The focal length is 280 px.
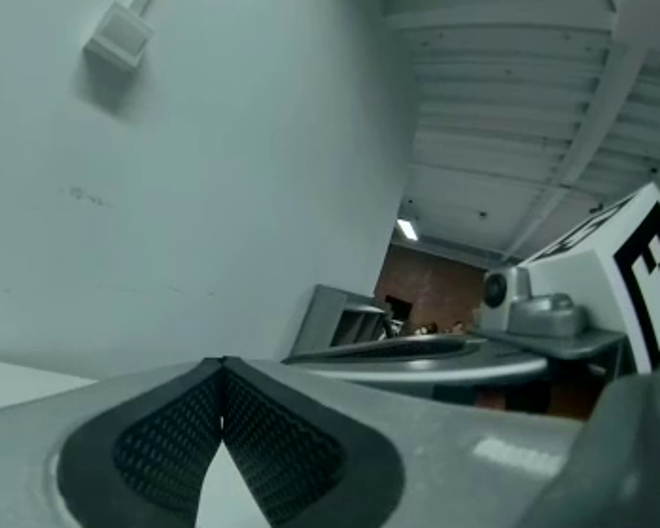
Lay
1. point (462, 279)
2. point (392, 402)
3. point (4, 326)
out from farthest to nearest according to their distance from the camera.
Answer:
point (462, 279), point (4, 326), point (392, 402)

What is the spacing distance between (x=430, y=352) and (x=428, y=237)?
6.518m

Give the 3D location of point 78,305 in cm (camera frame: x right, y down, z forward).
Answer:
(-43.5, 9.4, 38.1)

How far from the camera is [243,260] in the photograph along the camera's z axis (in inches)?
30.02

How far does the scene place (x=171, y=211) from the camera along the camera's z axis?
50.7 centimetres

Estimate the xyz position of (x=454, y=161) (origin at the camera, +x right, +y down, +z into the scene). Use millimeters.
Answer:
(1439, -1079, 3167)

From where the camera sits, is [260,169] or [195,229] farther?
[260,169]

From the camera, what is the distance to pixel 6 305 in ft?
0.860

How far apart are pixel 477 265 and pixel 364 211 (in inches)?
217.54

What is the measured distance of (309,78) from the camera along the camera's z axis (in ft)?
2.640

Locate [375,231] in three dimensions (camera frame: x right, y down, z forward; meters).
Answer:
(0.277, -0.190, 1.793)

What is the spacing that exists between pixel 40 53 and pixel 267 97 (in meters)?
0.548

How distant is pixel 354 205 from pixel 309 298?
1.612ft

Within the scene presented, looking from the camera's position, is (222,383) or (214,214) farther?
(214,214)

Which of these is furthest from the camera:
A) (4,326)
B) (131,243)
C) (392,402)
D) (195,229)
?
(195,229)

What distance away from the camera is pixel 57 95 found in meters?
0.245

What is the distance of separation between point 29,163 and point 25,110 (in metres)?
0.083

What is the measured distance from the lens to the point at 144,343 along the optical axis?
1.771ft

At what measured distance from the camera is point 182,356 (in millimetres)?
659

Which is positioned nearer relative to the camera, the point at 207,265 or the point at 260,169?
the point at 207,265

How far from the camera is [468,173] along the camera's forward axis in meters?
3.089

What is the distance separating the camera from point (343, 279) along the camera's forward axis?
150.6 centimetres

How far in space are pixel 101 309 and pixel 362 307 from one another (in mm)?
1180
